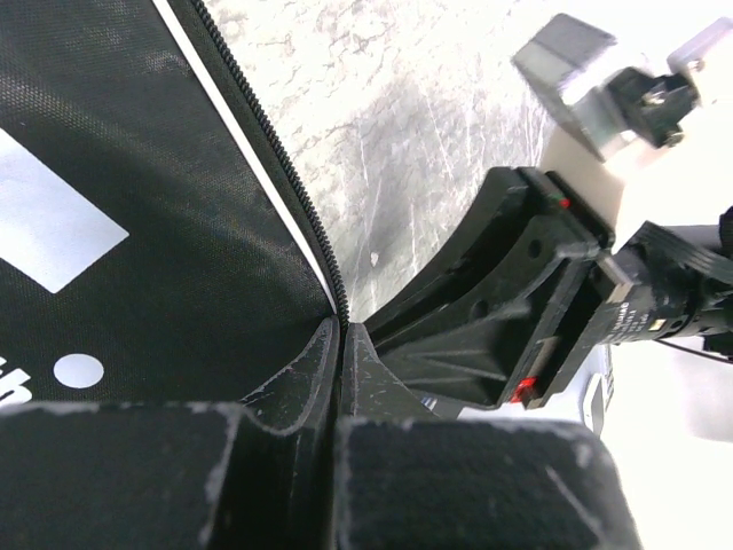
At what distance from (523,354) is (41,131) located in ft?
0.63

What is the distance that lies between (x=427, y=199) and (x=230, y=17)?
193 mm

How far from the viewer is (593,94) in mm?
141

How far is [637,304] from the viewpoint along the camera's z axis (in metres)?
0.19

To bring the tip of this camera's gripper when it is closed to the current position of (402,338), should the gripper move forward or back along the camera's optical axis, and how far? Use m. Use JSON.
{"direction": "forward", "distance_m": 0.053}

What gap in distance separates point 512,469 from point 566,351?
0.579ft

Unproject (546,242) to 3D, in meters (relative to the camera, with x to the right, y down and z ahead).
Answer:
(0.066, -0.013, 0.162)

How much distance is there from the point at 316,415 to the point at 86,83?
0.12 m

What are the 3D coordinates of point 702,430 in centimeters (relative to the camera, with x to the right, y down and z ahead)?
(62.7, 28.2, 82.2)

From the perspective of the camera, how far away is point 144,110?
134 mm

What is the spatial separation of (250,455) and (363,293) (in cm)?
27.0

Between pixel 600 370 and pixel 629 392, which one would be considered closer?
pixel 600 370

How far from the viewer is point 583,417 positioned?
0.76 metres

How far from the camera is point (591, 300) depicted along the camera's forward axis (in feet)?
0.57

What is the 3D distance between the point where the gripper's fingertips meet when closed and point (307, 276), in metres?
0.02

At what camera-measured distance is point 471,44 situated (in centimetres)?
38.6

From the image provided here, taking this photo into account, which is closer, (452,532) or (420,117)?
(452,532)

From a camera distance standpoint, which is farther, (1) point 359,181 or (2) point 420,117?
(2) point 420,117

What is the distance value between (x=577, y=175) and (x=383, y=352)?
0.360ft

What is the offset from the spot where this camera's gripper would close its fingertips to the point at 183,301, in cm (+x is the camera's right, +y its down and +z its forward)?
(-5.9, -0.9, 1.2)

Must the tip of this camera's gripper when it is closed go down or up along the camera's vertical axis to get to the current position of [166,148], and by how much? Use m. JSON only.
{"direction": "up", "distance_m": 0.058}

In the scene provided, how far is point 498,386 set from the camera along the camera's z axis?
0.21m

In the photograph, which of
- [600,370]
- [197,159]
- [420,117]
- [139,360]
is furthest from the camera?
[600,370]

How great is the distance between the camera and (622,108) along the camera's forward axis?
142 millimetres

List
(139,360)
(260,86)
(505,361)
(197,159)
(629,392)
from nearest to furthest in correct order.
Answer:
(197,159) < (139,360) < (505,361) < (260,86) < (629,392)

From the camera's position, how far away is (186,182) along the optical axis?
0.476 feet

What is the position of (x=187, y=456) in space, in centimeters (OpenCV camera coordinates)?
(-1.3, 1.3, 3.2)
